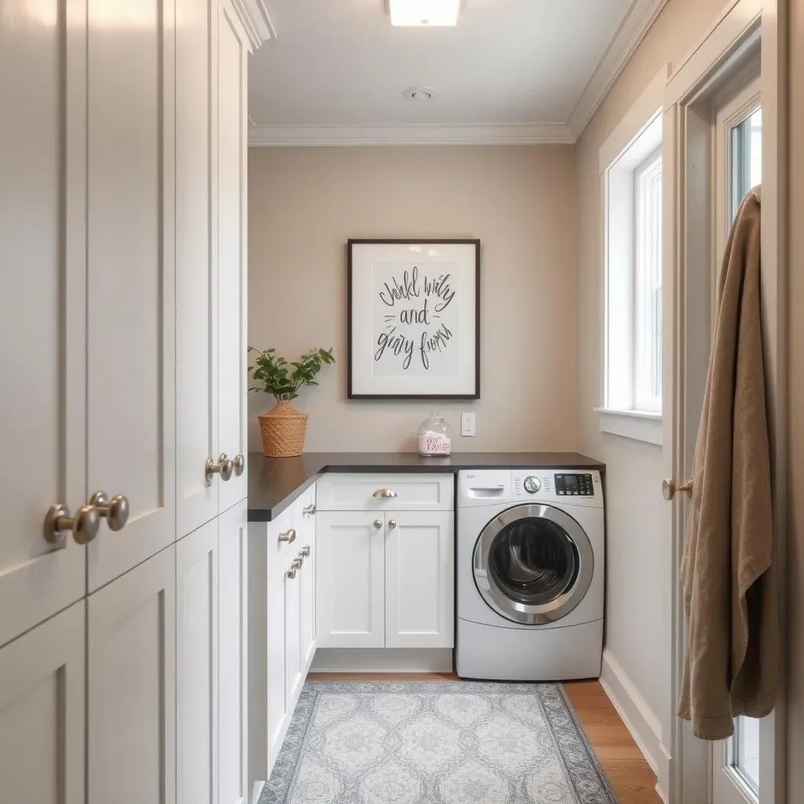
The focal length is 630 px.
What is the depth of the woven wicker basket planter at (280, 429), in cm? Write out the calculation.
Opposite edges: (283, 400), (283, 457)
True size ≈ 26.7 cm
Size in pixels = 457 - 400 = 57 px
Depth = focal length · true size / size in pixels = 630 · 26.7 / 57 = 295.1 cm
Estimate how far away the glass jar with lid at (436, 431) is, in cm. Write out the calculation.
Opposite edges: (434, 411), (434, 456)
True size ≈ 21.5 cm
Size in pixels = 456 - 411 = 45 px
Depth = focal length · true size / size in pixels = 630 · 21.5 / 45 = 301.0 cm
